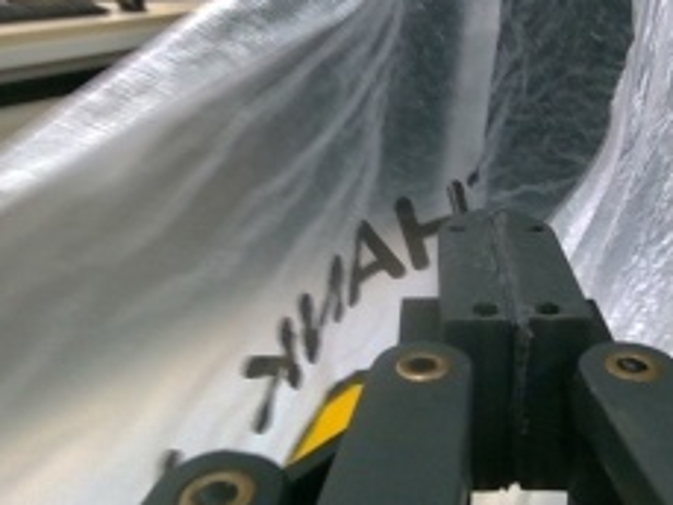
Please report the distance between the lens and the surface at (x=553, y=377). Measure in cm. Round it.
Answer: 8 cm
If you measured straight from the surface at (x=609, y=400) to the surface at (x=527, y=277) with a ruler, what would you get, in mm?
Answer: 27 mm
